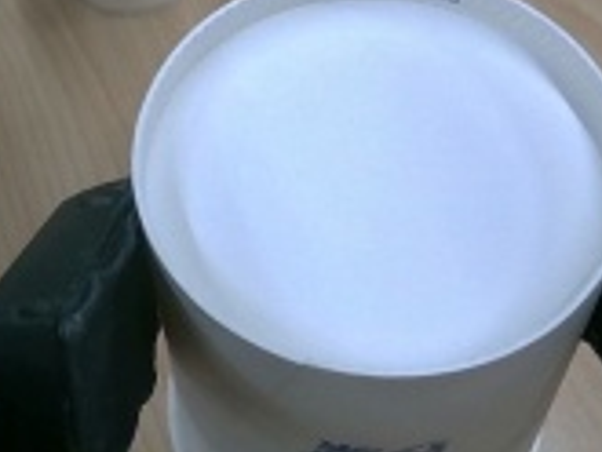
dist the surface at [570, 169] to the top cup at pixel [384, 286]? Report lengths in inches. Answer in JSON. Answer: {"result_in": 1}
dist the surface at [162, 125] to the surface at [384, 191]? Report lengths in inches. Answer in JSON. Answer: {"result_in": 1}
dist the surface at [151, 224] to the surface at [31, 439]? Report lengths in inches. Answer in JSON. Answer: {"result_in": 1}
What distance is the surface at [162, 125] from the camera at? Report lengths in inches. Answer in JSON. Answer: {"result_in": 4}
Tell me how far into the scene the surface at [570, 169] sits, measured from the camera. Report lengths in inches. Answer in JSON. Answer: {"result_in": 3}
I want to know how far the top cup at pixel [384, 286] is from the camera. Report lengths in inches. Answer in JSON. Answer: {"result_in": 3}
